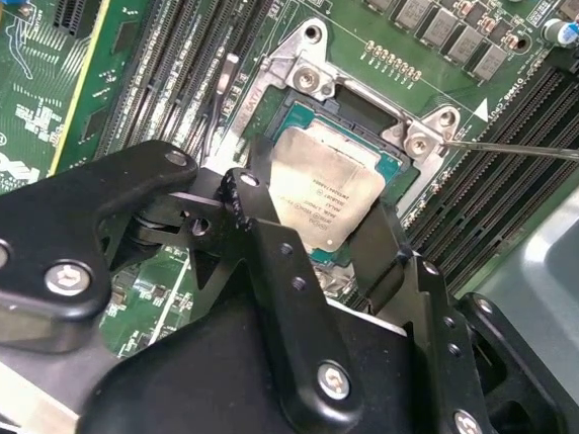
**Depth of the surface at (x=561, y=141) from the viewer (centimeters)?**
14.6 centimeters.

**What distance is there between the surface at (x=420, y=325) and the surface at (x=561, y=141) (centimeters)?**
10.2 centimeters.

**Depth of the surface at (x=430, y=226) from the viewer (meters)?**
0.164 meters.

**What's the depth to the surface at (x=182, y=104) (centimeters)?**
14.0 centimeters.

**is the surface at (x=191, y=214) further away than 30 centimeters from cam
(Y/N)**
N.

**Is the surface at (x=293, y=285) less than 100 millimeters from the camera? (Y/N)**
Y.

